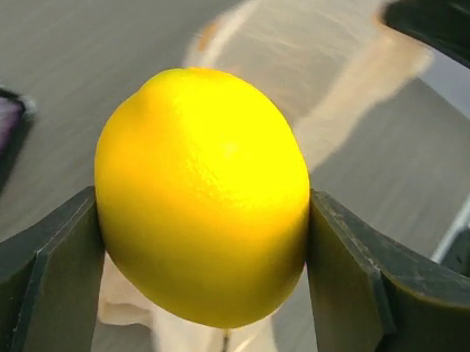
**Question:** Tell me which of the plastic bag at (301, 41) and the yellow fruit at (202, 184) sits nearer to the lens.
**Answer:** yellow fruit

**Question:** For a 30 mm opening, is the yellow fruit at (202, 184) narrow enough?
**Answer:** No.

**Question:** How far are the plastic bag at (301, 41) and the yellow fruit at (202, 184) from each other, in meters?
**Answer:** 0.223

